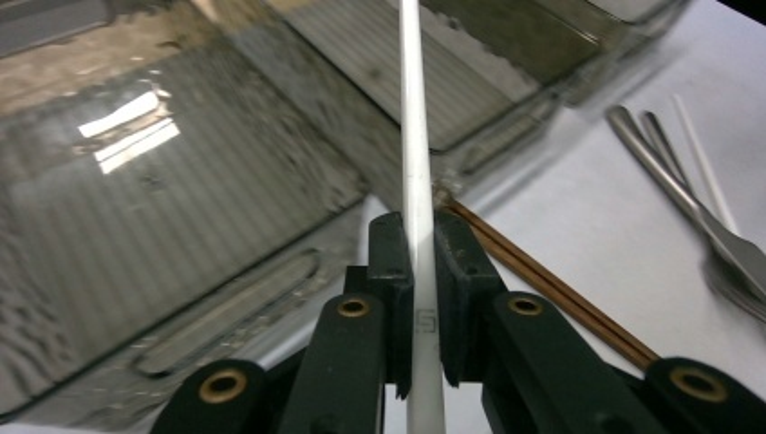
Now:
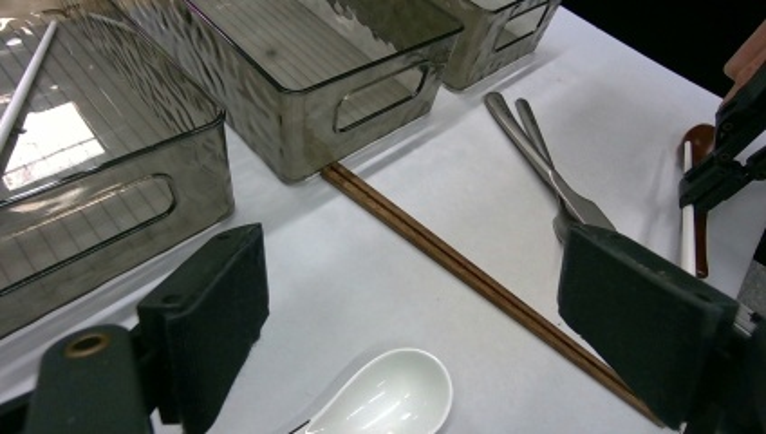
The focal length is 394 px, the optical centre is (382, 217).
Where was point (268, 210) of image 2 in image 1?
hidden
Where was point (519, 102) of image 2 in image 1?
[645, 116]
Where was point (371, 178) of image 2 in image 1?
[491, 218]
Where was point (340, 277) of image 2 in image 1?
hidden
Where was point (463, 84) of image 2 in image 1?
[581, 97]
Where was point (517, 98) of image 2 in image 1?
[642, 111]
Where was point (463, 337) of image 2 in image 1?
hidden
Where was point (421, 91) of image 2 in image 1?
[547, 119]
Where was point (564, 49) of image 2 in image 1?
[693, 42]
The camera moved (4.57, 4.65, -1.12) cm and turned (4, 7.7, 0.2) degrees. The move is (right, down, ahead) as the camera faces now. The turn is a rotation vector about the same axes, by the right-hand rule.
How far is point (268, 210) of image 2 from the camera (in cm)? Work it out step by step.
Match in image 1: hidden, so can't triangulate
Depth by eye ≈ 24.8 cm
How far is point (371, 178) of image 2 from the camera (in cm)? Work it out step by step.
Match in image 1: (491, 218)
Lens distortion: small
With the camera's turn undone = (491, 218) rotated by (-4, -7.7, -0.2) degrees = (436, 245)
Shift in y = 245 − 178 = 67 px
Pixels from centre = 245 − 217 = 28 px
Depth = (focal length × move down − pixels from centre × move ahead) / shift = (394 × 4.65 − 28 × (-1.12)) / 67 = (1832.1 − (-31.36)) / 67 = 1863.46 / 67 = 27.8 cm
